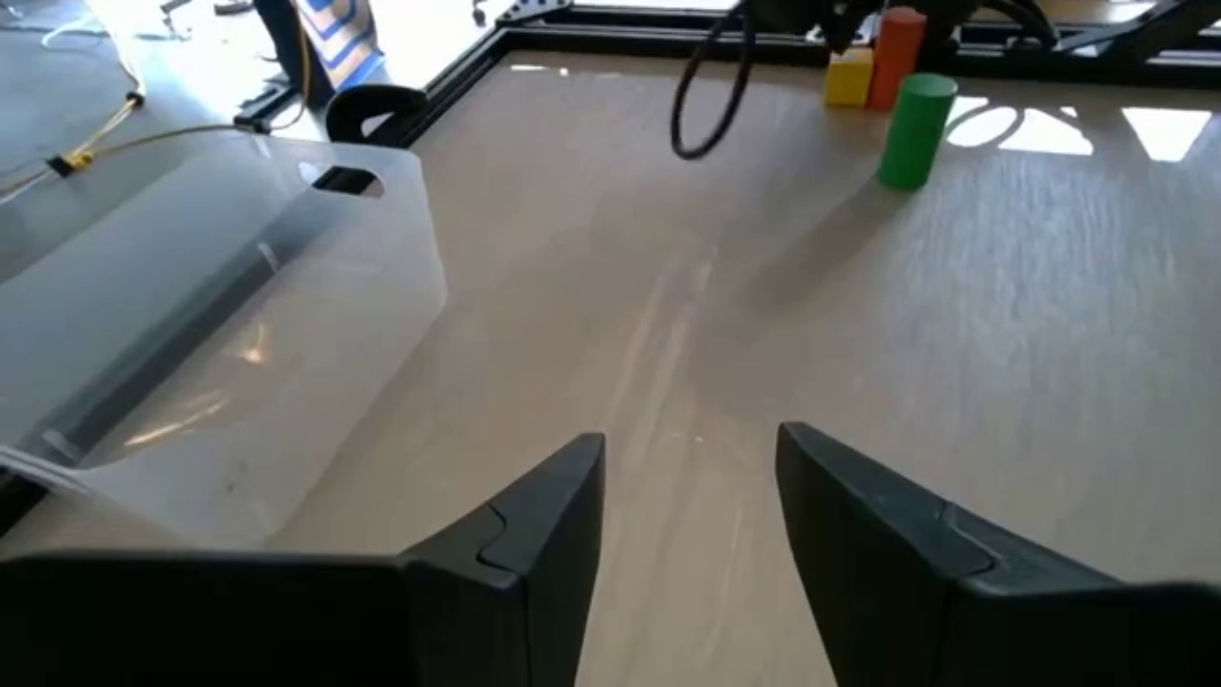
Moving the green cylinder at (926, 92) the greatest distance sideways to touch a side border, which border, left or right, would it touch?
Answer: left
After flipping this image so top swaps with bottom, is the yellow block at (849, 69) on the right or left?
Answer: right
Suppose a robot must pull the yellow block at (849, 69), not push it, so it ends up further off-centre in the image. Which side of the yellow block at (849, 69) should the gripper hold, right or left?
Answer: right
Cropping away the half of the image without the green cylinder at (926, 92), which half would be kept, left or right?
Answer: right
